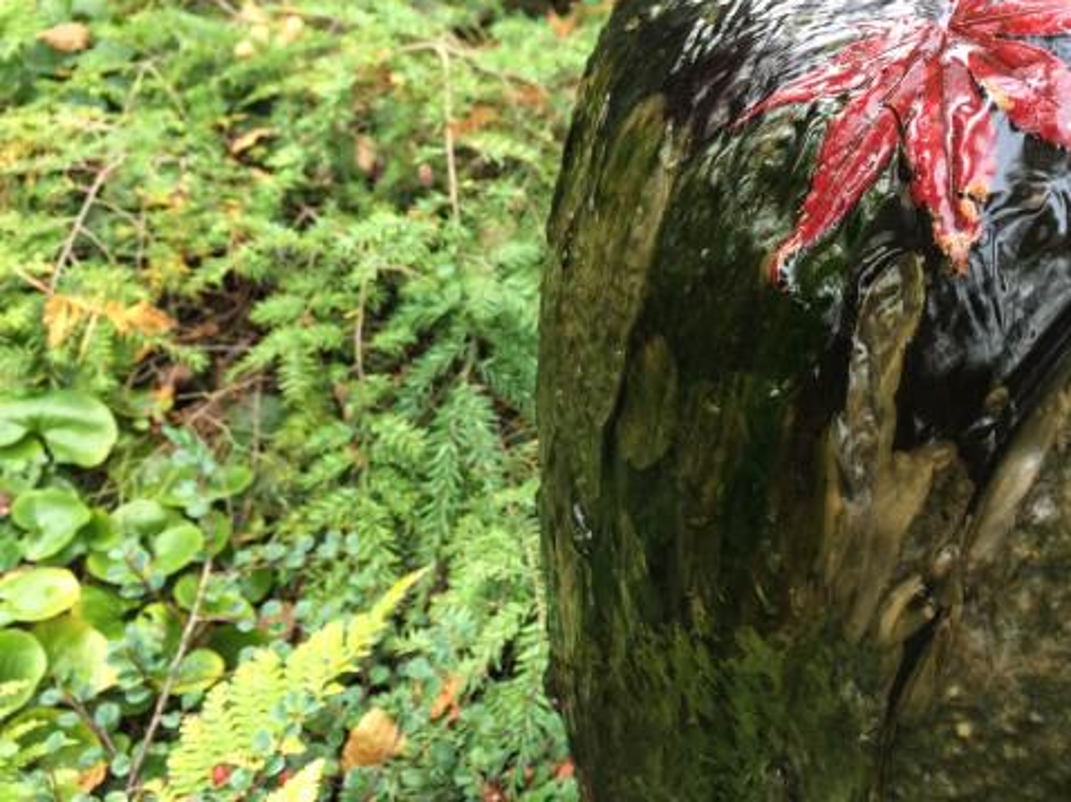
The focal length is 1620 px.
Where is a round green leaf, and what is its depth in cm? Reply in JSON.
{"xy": [77, 655], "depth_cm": 57.4}
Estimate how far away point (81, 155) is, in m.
0.700
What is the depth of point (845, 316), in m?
0.354
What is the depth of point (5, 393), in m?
0.637
